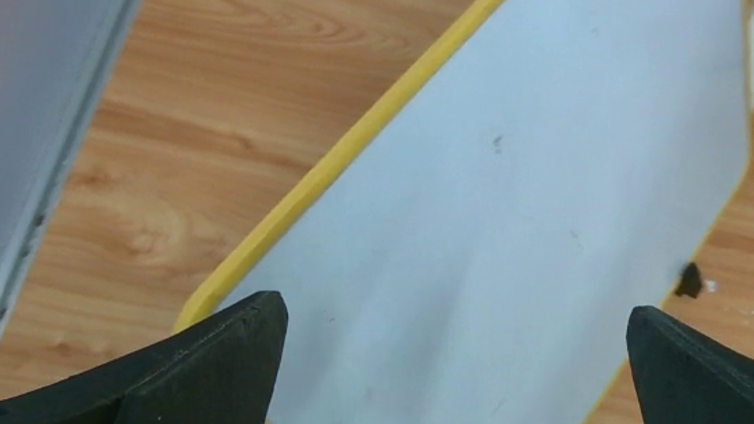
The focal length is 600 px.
The estimated depth of the whiteboard near (516, 215) from the camera is 10.1 inches.
To be in line with the whiteboard near (516, 215), the fingertips should slide 1.0 inches to the right.
